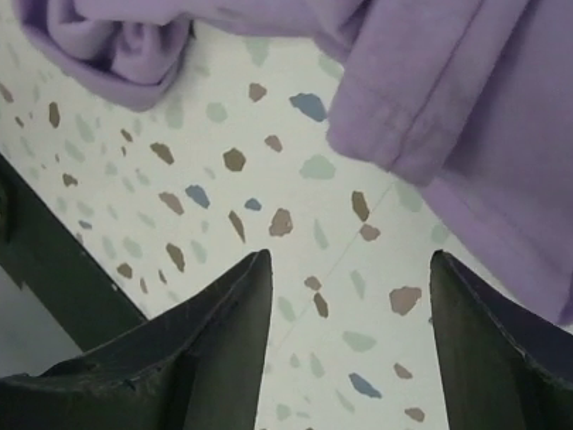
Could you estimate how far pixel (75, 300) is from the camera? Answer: Somewhere near 18.5 inches.
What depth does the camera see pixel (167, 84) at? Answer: Close to 10.8 inches.
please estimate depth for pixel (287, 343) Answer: Roughly 12.3 inches.
